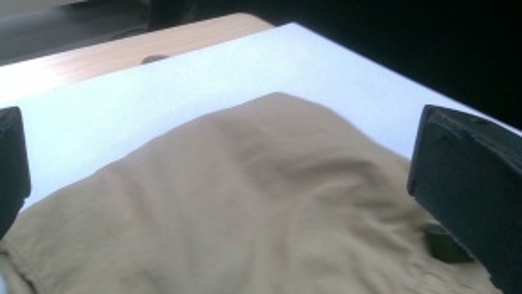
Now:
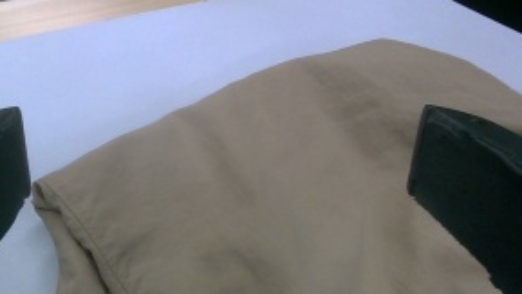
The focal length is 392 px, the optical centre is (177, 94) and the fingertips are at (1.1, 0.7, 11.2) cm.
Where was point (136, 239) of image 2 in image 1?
[69, 270]
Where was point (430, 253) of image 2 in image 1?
[301, 261]
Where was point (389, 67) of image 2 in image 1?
[276, 117]
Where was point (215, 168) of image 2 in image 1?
[135, 209]
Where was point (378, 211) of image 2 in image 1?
[264, 233]
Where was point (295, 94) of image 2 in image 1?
[203, 144]
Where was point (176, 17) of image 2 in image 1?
[114, 81]
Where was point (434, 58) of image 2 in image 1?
[306, 108]
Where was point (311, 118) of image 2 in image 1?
[215, 162]
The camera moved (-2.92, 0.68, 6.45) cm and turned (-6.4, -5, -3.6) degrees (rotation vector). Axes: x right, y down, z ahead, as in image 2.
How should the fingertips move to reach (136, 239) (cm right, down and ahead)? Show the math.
Same point in image 1: (69, 270)
Lens distortion: small
Corrected for the turn = (69, 270) rotated by (6.4, 5, 3.6) degrees = (100, 211)
Parallax in x = 100 - 136 = -36 px
Pixels from centre = 100 - 177 = -77 px
Depth = (focal length × move right - pixels from centre × move ahead) / parallax = (392 × (-2.92) - (-77) × 6.45) / (-36) = (-1144.64 - (-496.65)) / (-36) = -647.99 / (-36) = 18.0 cm
Right of the camera = (x - centre x) × depth / focal length = (136 - 177) × 18.0 / 392 = -1.9 cm
Down from the camera = (y - centre y) × depth / focal length = (239 - 94) × 18.0 / 392 = 6.7 cm
Offset = (right, down, depth) - fingertips = (-1.9, 6.7, 18.0) - (1.1, 0.7, 11.2) = (-3.0, 6.0, 6.8) cm
Would closing now pinch that exact spot? no
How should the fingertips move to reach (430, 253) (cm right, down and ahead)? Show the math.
Same point in image 1: (301, 261)
Lens distortion: small
Corrected for the turn = (301, 261) rotated by (6.4, 5, 3.6) degrees = (324, 224)
Parallax in x = 324 - 430 = -106 px
Pixels from centre = 324 - 177 = 147 px
Depth = (focal length × move right - pixels from centre × move ahead) / parallax = (392 × (-2.92) - 147 × 6.45) / (-106) = (-1144.64 - 948.15) / (-106) = -2092.79 / (-106) = 19.7 cm
Right of the camera ≈ 12.9 cm
Down from the camera ≈ 8.1 cm
Offset = (right, down, depth) - fingertips = (12.9, 8.1, 19.7) - (1.1, 0.7, 11.2) = (11.8, 7.4, 8.5) cm
Would closing now pinch that exact spot? no
